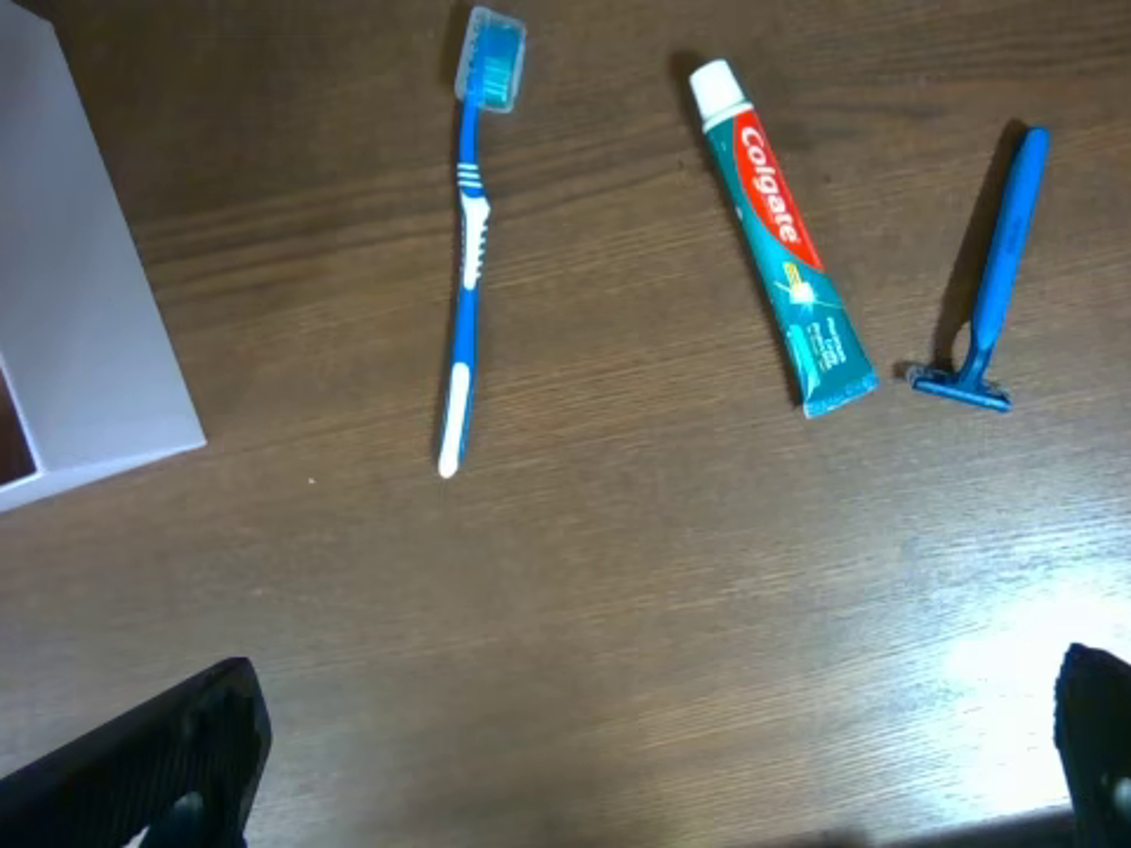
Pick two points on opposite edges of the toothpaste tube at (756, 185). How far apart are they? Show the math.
True size: about 14.7 cm
Endpoints: (708, 63), (844, 404)
Apparent size = sqrt((844 - 708)^2 + (404 - 63)^2) = 367 px
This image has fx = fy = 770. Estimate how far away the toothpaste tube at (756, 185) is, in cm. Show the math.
Depth = focal length * true size / apparent size = 770 * 14.7 / 367 = 30.8 cm
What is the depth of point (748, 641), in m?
0.338
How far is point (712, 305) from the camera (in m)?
0.326
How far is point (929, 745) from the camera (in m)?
0.339
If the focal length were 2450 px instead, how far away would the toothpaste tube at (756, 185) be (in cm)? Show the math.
Depth = focal length * true size / apparent size = 2450 * 14.7 / 367 = 98.1 cm
